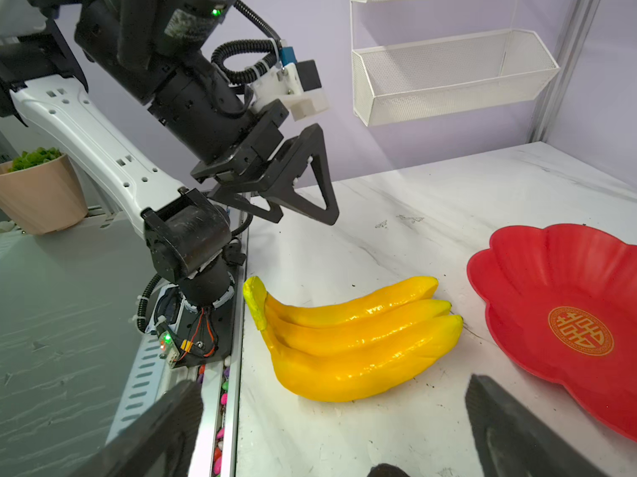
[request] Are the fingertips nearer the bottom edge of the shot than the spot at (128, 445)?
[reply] No.
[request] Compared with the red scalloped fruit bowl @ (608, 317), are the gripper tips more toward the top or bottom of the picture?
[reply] The gripper tips are closer to the bottom edge than the red scalloped fruit bowl @ (608, 317).
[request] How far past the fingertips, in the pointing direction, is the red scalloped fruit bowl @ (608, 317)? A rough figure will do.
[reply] 0.19 meters ahead.
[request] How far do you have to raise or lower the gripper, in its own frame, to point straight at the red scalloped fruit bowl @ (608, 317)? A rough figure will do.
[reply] The gripper should go 0.15 meters down.
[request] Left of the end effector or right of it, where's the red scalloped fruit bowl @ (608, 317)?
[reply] The red scalloped fruit bowl @ (608, 317)? right.
